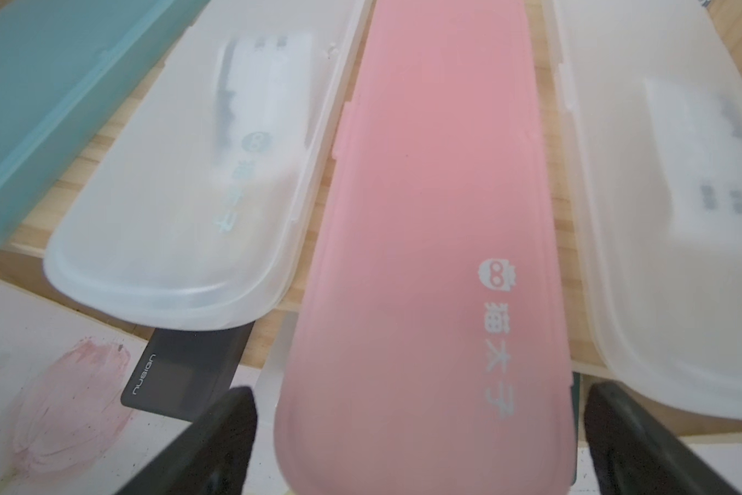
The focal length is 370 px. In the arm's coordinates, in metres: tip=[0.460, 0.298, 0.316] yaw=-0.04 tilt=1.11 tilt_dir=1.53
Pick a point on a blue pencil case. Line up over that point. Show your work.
Blue pencil case: at (11, 98)
Spot straight below the gripper: (418, 403)
Offset right in the image ≈ -0.162 m
Offset up in the image ≈ 0.097 m
Image right, in the arm's axes = (cos(yaw), sin(yaw)) = (cos(-0.04), sin(-0.04)) = (0.999, -0.040)
Image up, in the arm's axes = (-sin(yaw), cos(yaw)) = (0.040, 0.999)
Move = offset right · image right + offset up · image up = -0.162 · (0.999, -0.040) + 0.097 · (0.040, 0.999) = (-0.158, 0.103) m
Goal = tip + move = (0.460, 0.298) + (-0.158, 0.103) = (0.302, 0.401) m
Length of the move = √((-0.158)² + 0.103²) = 0.189 m
Lined up to begin with (within 0.02 m)? 0.189 ≥ 0.02, so no
